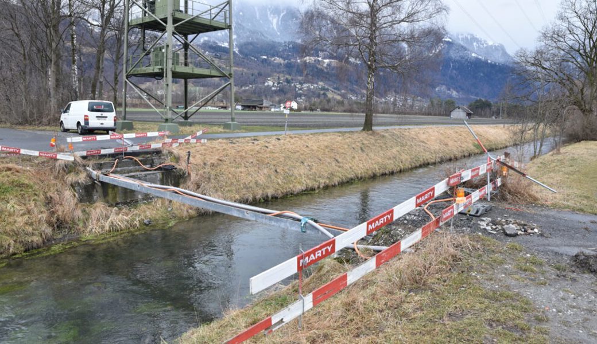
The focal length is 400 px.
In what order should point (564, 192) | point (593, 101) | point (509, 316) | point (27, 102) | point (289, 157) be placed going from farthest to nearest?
point (593, 101)
point (27, 102)
point (289, 157)
point (564, 192)
point (509, 316)

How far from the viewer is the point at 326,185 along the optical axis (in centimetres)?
1878

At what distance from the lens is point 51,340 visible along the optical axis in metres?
6.25

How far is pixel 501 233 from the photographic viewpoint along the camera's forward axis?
851 cm

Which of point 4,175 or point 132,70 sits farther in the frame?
point 132,70

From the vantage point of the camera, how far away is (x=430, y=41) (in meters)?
24.9

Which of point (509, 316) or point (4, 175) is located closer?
point (509, 316)

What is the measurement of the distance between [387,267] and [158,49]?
19.5 meters

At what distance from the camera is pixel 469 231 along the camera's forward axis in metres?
8.62

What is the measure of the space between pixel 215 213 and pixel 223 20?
13.9 m

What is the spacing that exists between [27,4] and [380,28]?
83.4 feet

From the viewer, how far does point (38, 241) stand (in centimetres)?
999

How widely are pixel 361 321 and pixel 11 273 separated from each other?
7849mm

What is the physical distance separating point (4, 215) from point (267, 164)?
9644mm

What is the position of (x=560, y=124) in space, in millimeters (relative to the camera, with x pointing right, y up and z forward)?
(19131, 3499, 29250)

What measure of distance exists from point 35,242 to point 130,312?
4.57 metres

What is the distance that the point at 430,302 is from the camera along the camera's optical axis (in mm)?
5352

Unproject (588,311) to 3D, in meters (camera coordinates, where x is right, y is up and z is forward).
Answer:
(3.66, -1.76, 5.05)

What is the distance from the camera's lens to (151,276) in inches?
343

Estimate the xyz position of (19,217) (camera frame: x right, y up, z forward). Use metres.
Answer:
(-6.99, -1.13, 10.02)

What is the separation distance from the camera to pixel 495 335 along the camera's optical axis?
14.8 feet

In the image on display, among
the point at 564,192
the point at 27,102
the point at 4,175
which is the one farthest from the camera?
the point at 27,102

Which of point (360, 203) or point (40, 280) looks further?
point (360, 203)
